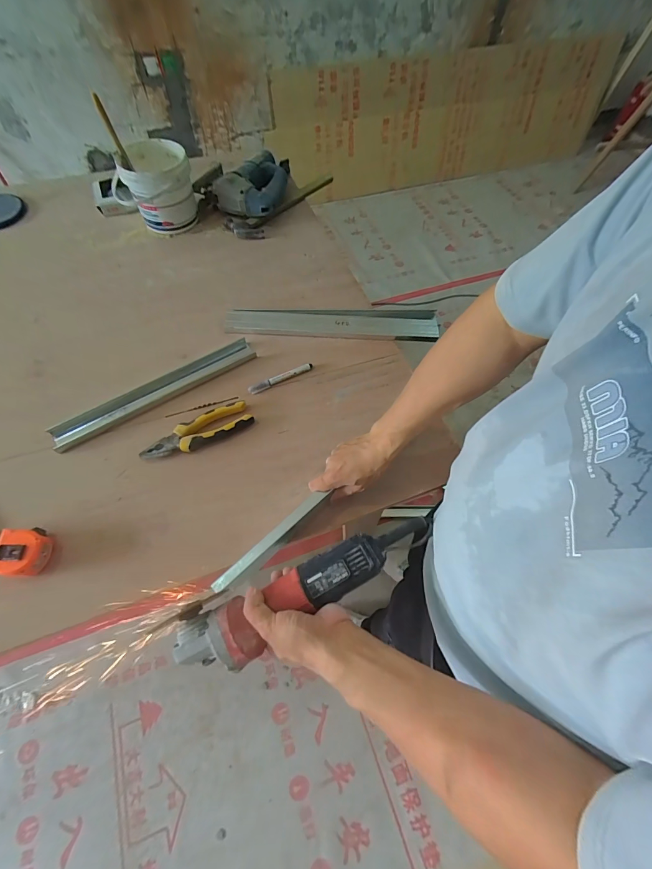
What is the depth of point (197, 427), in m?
0.614
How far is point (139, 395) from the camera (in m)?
0.664
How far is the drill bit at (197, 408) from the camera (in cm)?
66.1
